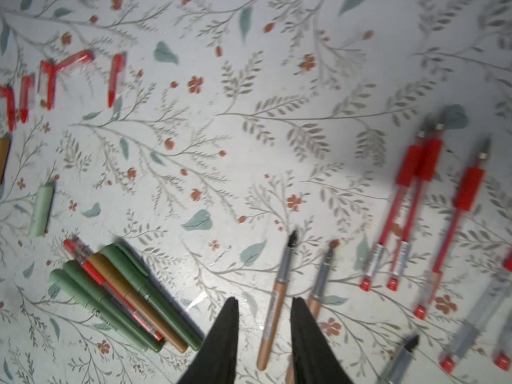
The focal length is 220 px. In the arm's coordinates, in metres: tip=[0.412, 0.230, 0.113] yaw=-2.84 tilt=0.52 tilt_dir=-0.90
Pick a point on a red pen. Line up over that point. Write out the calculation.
Red pen: pixel (473, 177)
Spot straight below the gripper: (291, 253)
Offset right in the image ~ 0.132 m
Offset up in the image ~ 0.061 m
Image right, in the arm's axes = (cos(yaw), sin(yaw)) = (cos(-2.84), sin(-2.84)) = (-0.955, -0.297)
Image up, in the arm's axes = (-sin(yaw), cos(yaw)) = (0.297, -0.955)
Move = offset right * image right + offset up * image up = 0.132 * (-0.955, -0.297) + 0.061 * (0.297, -0.955) = (-0.108, -0.097) m
Target = tip + move = (0.412, 0.230) + (-0.108, -0.097) = (0.304, 0.133) m
Distance to move = sqrt((-0.108)**2 + (-0.097)**2) = 0.145 m
Lined up before the move (within 0.02 m)? 0.145 >= 0.02, so no
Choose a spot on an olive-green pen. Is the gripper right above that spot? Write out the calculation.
Olive-green pen: pixel (59, 277)
Spot straight below the gripper: (291, 253)
Offset right in the image ~ -0.257 m
Offset up in the image ~ -0.043 m
Image right, in the arm's axes = (cos(yaw), sin(yaw)) = (cos(-2.84), sin(-2.84)) = (-0.955, -0.297)
Image up, in the arm's axes = (-sin(yaw), cos(yaw)) = (0.297, -0.955)
Move = offset right * image right + offset up * image up = -0.257 * (-0.955, -0.297) + (-0.043) * (0.297, -0.955) = (0.233, 0.117) m
Target = tip + move = (0.412, 0.230) + (0.233, 0.117) = (0.645, 0.347) m
Distance to move = sqrt(0.233**2 + 0.117**2) = 0.261 m
Lined up (within 0.02 m)? 0.261 >= 0.02, so no
